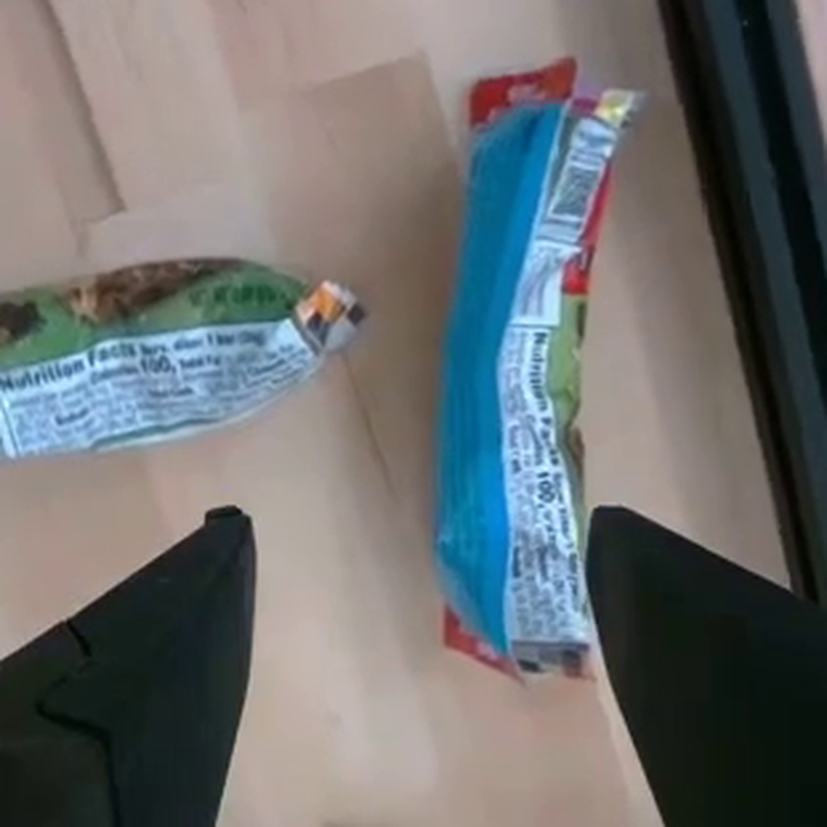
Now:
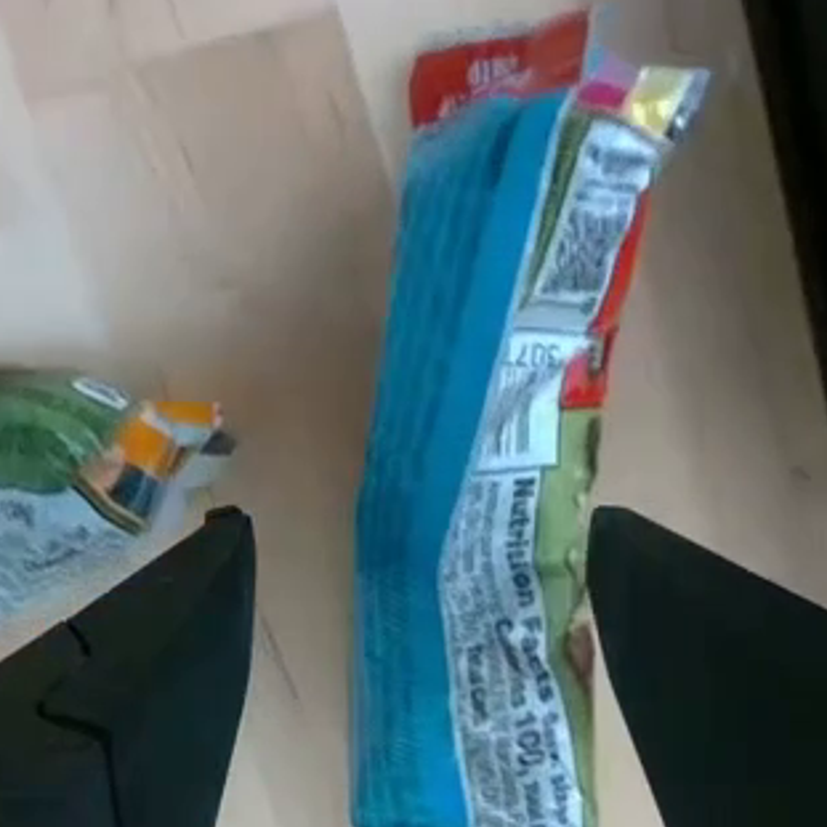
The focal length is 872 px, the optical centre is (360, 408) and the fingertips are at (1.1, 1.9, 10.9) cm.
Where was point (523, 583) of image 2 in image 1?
[540, 397]
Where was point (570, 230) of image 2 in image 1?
[568, 178]
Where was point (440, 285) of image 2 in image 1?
[494, 210]
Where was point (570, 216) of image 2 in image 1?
[568, 170]
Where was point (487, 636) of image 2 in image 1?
[521, 422]
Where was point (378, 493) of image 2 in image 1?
[457, 335]
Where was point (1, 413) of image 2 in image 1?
[243, 278]
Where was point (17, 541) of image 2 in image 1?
[247, 357]
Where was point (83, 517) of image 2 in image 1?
[292, 337]
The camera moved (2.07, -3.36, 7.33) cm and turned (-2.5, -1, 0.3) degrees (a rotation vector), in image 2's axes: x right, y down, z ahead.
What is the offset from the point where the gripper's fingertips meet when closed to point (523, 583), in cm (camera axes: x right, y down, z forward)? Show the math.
In image 1: (540, 397)
Lens distortion: small
Without the rotation = (540, 397) rotated by (2.5, 1, -0.3) degrees = (556, 358)
Disparity in y = 358 - 583 = -225 px
Pixels from centre = 358 - 408 = -50 px
Depth = (focal length * move down - pixels from centre * move ahead) / disparity = (872 * (-3.36) - (-50) * 7.33) / (-225) = (-2929.92 - (-366.5)) / (-225) = -2563.42 / (-225) = 11.4 cm
Right of the camera = (x - centre x) * depth / focal length = (523 - 360) * 11.4 / 872 = 2.1 cm
Down from the camera = (y - centre y) * depth / focal length = (583 - 408) * 11.4 / 872 = 2.3 cm
Offset = (right, down, depth) - fingertips = (2.1, 2.3, 11.4) - (1.1, 1.9, 10.9) = (1.0, 0.4, 0.5) cm
If I closed now, would that point be between the fingertips? yes
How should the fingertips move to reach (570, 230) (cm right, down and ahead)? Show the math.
In image 1: (568, 178)
Lens distortion: small
Without the rotation = (568, 178) rotated by (2.5, 1, -0.3) degrees = (586, 135)
Disparity in y = 135 - 230 = -95 px
Pixels from centre = 135 - 408 = -273 px
Depth = (focal length * move down - pixels from centre * move ahead) / disparity = (872 * (-3.36) - (-273) * 7.33) / (-95) = (-2929.92 - (-2001.09)) / (-95) = -928.83 / (-95) = 9.8 cm
Right of the camera = (x - centre x) * depth / focal length = (570 - 360) * 9.8 / 872 = 2.4 cm
Down from the camera = (y - centre y) * depth / focal length = (230 - 408) * 9.8 / 872 = -2.0 cm
Offset = (right, down, depth) - fingertips = (2.4, -2.0, 9.8) - (1.1, 1.9, 10.9) = (1.3, -3.9, -1.1) cm
If I closed now, would that point be between the fingertips? no
